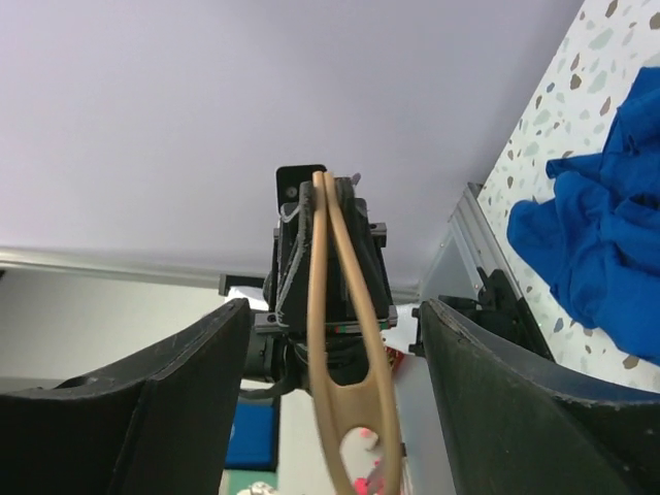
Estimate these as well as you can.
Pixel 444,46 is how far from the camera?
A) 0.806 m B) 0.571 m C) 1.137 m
B

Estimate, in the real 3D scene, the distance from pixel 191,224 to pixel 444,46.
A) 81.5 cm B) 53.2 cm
B

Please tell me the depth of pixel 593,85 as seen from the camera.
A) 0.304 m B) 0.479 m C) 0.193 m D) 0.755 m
B

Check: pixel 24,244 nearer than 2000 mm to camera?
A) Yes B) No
A

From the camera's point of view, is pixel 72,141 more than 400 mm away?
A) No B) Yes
B

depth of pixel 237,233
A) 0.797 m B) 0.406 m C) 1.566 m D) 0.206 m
A

